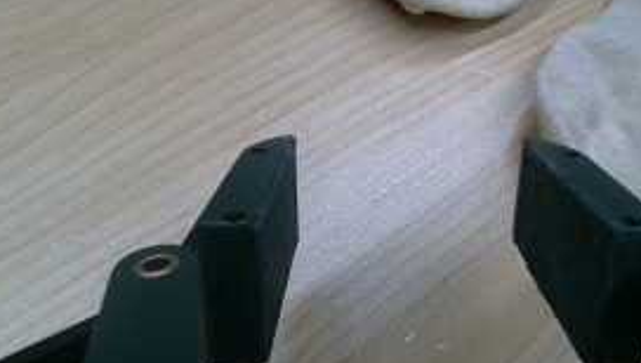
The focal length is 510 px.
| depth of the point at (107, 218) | 5 in. |
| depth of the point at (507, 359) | 4 in. |
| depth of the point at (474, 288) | 5 in. |
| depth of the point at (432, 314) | 5 in. |
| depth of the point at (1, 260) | 5 in. |
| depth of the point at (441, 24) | 7 in. |
